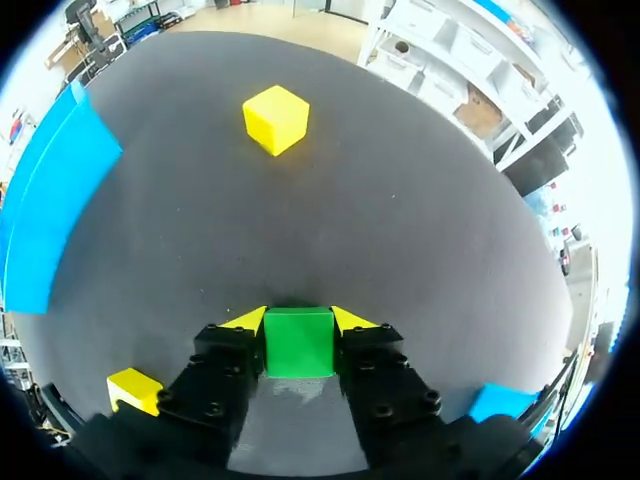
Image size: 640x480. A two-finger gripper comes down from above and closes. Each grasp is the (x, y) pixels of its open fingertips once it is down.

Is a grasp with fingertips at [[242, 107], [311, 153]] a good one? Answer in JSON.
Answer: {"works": true}

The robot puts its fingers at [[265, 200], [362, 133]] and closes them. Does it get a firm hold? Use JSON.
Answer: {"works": false, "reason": "misses"}

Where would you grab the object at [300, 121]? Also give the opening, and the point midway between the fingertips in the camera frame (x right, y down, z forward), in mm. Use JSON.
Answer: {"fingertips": [[230, 129], [323, 123]], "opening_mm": 62, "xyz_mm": [-20, -71, 124]}

